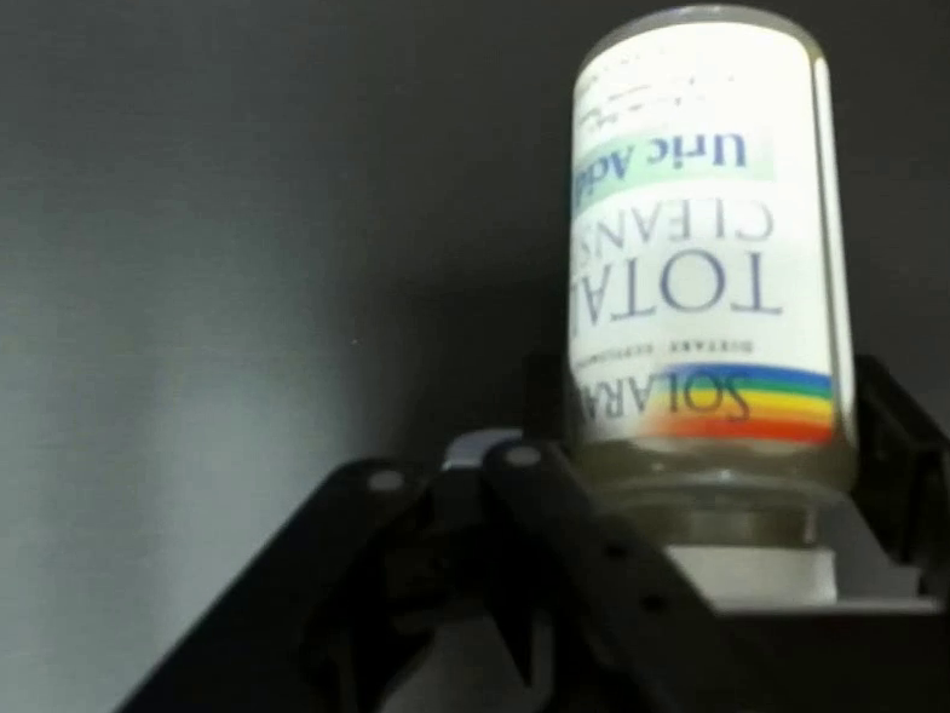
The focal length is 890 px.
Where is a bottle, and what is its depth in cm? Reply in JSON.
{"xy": [710, 340], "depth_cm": 13.6}
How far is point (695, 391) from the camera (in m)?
0.134
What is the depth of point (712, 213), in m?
0.145
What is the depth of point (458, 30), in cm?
20.4
